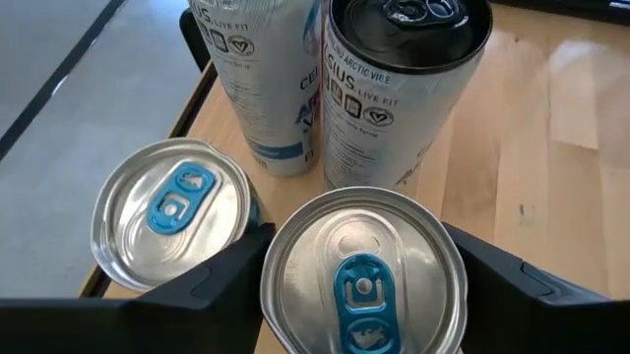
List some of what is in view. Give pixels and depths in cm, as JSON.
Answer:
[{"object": "slim can", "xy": [364, 285], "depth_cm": 8.5}]

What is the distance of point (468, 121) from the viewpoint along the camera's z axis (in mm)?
327

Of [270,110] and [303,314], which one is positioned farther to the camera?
[270,110]

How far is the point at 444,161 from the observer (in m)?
0.307

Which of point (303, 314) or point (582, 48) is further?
point (582, 48)

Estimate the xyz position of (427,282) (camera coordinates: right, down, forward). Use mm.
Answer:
(29, 27, 83)

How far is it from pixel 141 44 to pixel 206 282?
1845 mm

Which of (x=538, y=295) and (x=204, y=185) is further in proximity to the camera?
(x=204, y=185)

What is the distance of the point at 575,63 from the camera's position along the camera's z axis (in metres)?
0.357

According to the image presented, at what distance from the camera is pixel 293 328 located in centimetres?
8.1

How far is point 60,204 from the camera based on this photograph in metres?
1.194

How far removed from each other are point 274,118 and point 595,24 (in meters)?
0.442

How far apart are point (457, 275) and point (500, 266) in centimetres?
1.2

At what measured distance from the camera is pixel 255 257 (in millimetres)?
80

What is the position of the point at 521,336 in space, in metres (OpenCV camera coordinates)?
(0.039, 0.030, 0.060)

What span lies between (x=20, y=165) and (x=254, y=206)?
1.651m

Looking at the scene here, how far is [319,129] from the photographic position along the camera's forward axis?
0.742 ft

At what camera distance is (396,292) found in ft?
0.274
